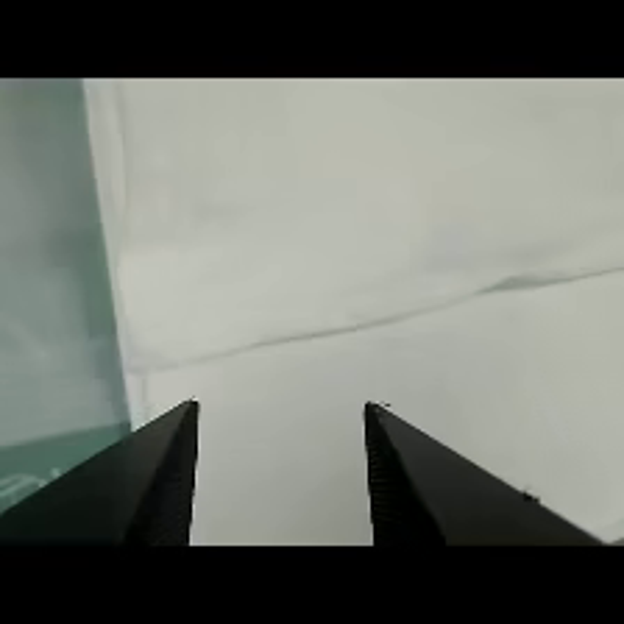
Q1. Okay, the point at column 344, row 388 versus the point at column 249, row 316: which one's closer to the camera?
A1. the point at column 249, row 316

Q2. Okay, the point at column 561, row 449 versus the point at column 57, row 455: which one's closer to the camera?
A2. the point at column 57, row 455

Q3. Okay, the point at column 279, row 424 versus the point at column 146, row 310: which one's closer to the camera?
A3. the point at column 146, row 310

